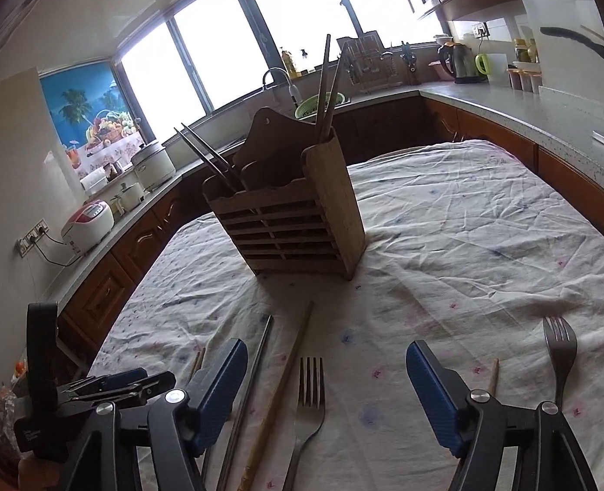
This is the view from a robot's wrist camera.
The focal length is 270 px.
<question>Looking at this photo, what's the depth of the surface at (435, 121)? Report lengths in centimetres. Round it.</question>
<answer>Its depth is about 98 centimetres.</answer>
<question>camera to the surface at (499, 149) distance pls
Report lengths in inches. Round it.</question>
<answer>The surface at (499, 149) sits about 16 inches away.</answer>
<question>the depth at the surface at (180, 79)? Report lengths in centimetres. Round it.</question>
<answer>I'd say 183 centimetres.</answer>
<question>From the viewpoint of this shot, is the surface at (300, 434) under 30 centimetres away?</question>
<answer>yep</answer>
